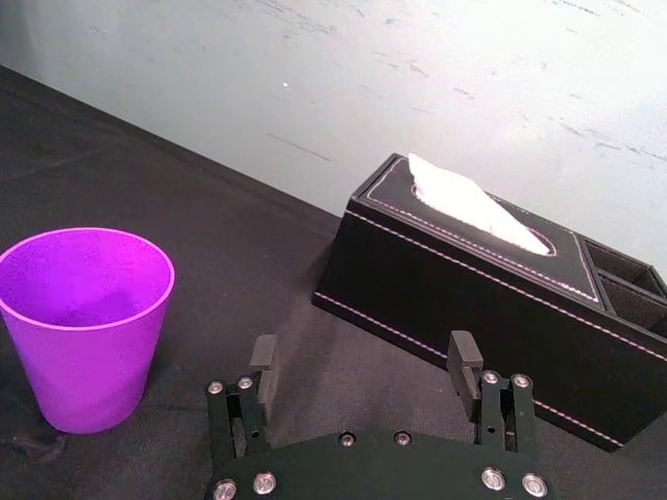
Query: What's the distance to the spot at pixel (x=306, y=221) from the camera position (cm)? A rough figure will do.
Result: About 41 cm.
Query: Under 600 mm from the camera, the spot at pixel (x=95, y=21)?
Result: No.
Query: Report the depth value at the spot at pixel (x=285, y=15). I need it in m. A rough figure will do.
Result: About 0.61 m.
